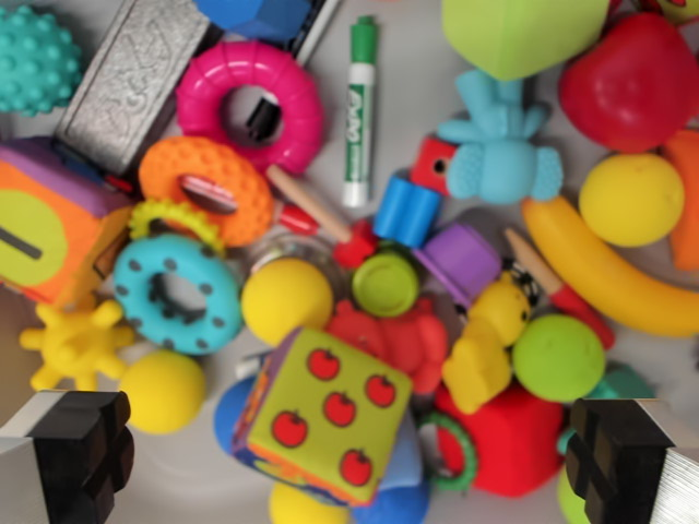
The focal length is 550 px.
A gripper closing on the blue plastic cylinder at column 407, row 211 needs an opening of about 3.7 centimetres.
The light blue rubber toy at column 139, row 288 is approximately 9.4 centimetres in width.
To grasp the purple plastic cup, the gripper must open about 4.7 centimetres.
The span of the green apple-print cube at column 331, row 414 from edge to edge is 7.9 centimetres.
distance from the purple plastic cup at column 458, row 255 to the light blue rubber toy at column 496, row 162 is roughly 6.4 centimetres
